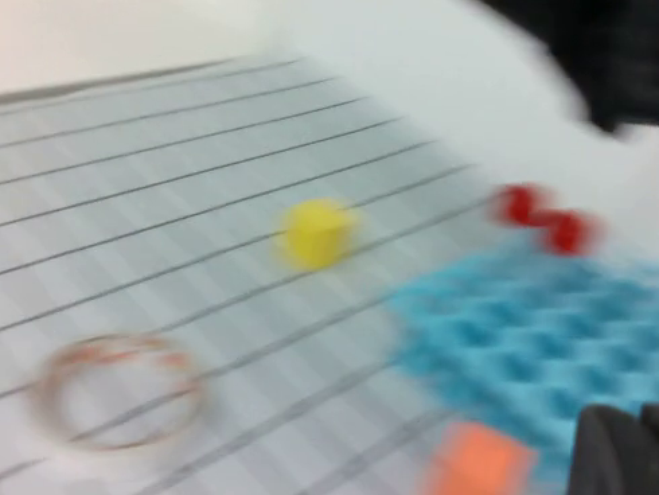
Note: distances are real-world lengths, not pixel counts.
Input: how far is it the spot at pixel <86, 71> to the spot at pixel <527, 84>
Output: 39.3 cm
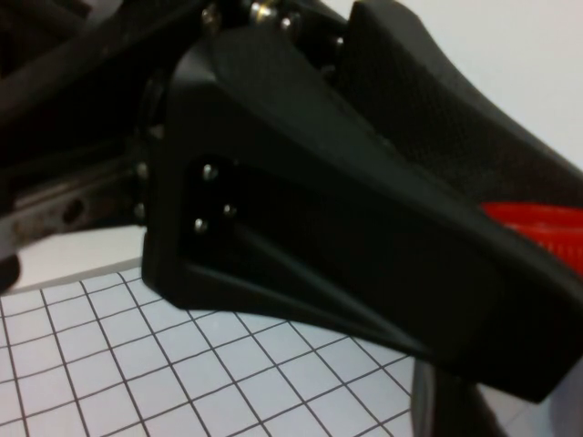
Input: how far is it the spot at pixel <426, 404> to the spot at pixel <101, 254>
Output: 58.9 cm
